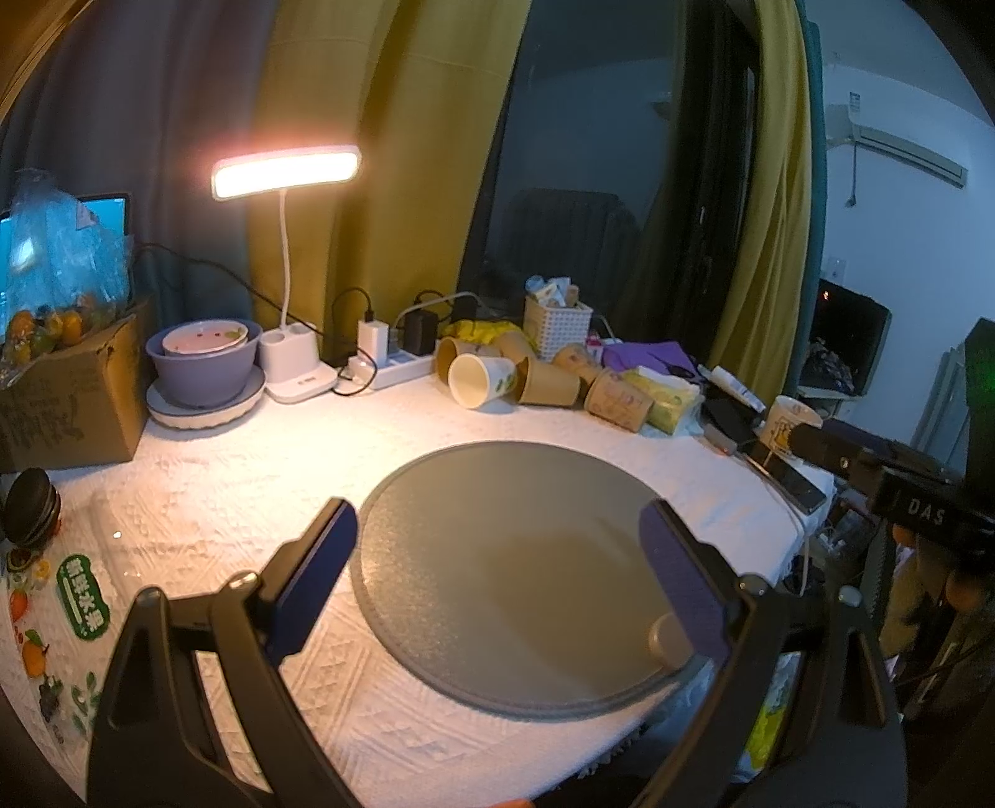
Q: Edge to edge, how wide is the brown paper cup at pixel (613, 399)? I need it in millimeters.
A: 61 mm
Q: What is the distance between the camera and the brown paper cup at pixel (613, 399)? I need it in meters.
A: 0.526 m
